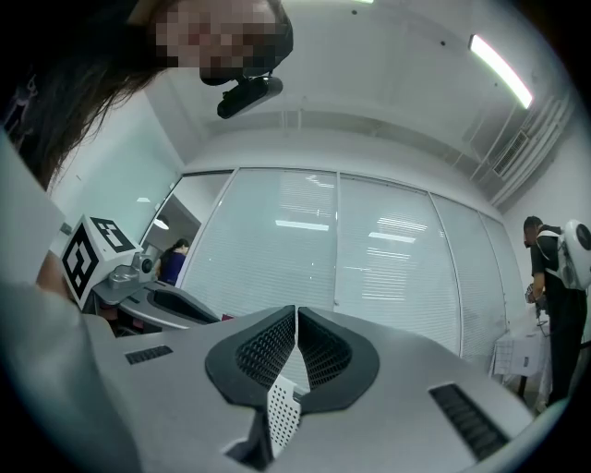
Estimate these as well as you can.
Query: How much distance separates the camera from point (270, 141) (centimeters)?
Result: 170.4cm
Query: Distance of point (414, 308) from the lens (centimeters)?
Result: 69.4cm
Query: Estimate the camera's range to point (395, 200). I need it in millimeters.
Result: 1158mm
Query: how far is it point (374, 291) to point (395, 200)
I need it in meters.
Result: 0.920m
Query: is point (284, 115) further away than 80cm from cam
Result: yes
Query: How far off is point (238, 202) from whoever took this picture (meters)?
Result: 1.173m
